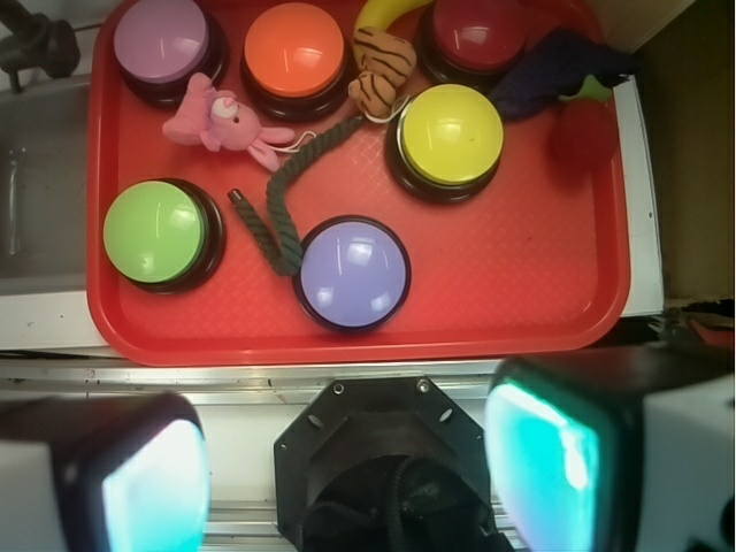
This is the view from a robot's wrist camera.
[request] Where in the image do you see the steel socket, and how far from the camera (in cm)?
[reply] I don't see the steel socket anywhere in the frame.
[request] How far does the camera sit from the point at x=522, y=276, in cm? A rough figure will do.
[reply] It's roughly 29 cm from the lens.
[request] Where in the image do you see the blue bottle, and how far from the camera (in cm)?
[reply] I can't tell, because I don't see any blue bottle.
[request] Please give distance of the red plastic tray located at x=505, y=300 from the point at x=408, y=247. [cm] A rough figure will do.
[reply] 8 cm or so.
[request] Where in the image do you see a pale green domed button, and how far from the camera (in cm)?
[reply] x=160, y=232, 26 cm
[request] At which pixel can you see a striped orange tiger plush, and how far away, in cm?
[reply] x=380, y=66, 26 cm
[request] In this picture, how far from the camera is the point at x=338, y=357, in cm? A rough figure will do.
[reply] Roughly 28 cm.
